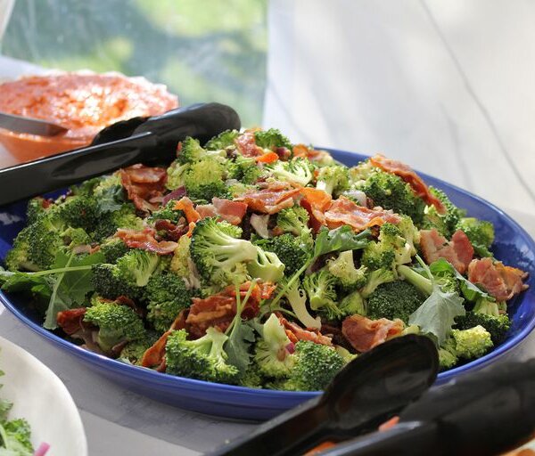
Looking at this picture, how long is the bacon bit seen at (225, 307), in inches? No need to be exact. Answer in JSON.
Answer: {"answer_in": 2}
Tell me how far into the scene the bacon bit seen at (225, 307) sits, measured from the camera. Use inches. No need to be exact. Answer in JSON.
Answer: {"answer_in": 28}
